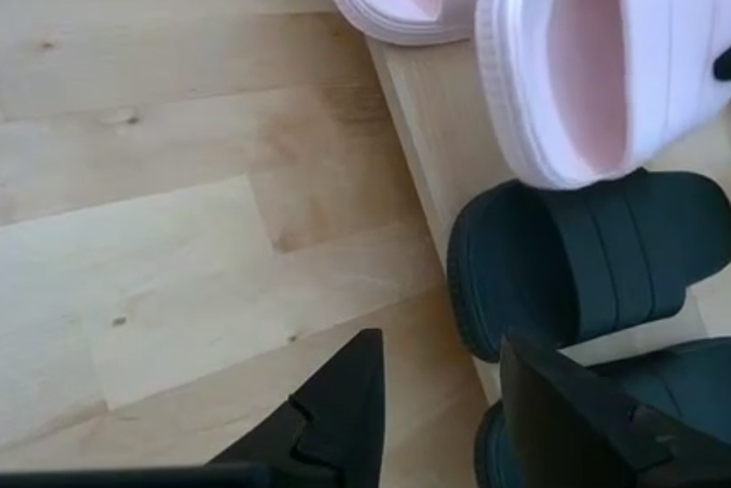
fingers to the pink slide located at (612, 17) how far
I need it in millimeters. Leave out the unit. 164
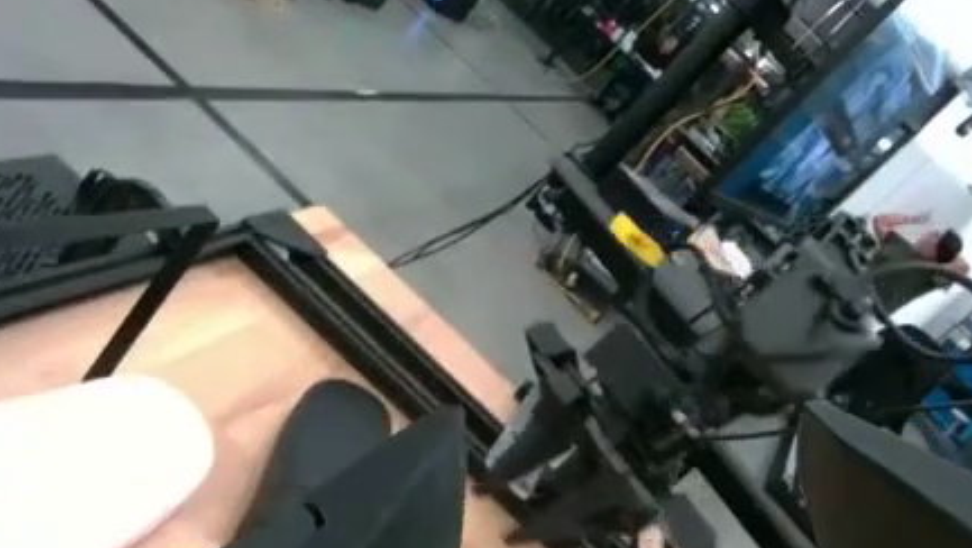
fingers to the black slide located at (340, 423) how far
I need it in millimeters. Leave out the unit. 425
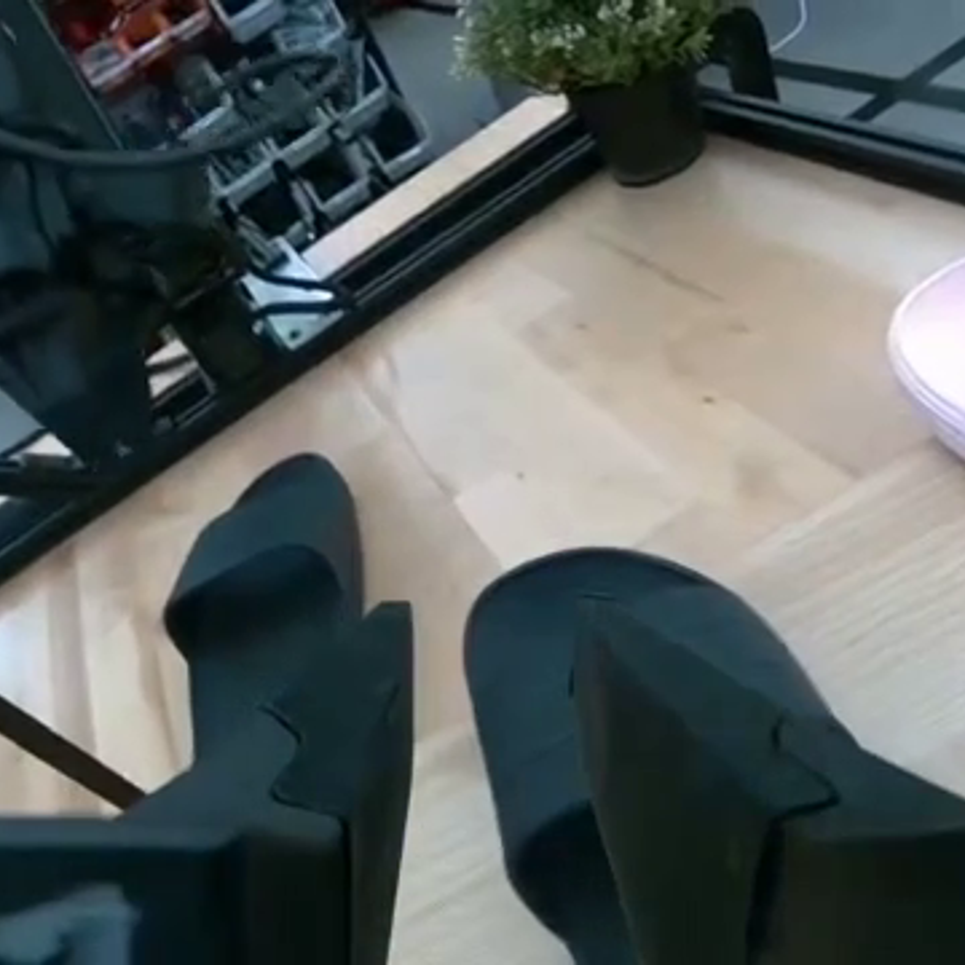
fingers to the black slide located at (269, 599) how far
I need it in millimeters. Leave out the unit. 342
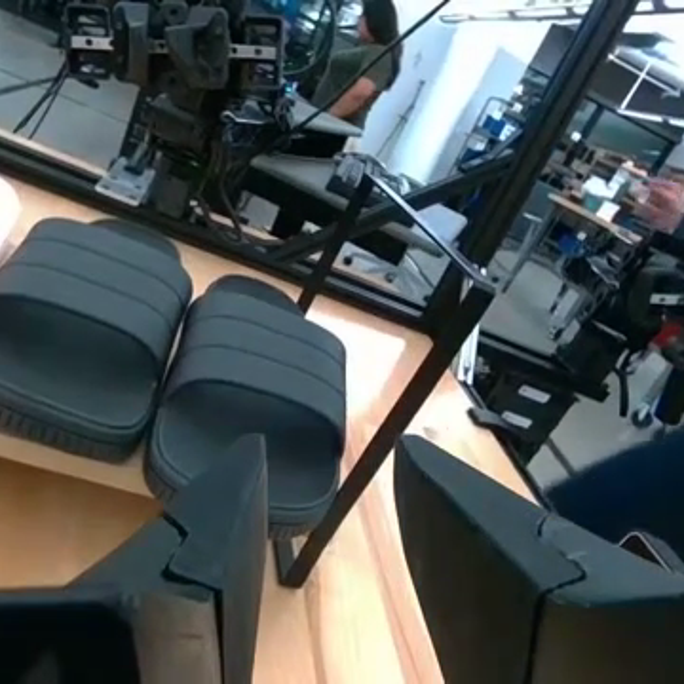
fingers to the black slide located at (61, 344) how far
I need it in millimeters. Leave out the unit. 196
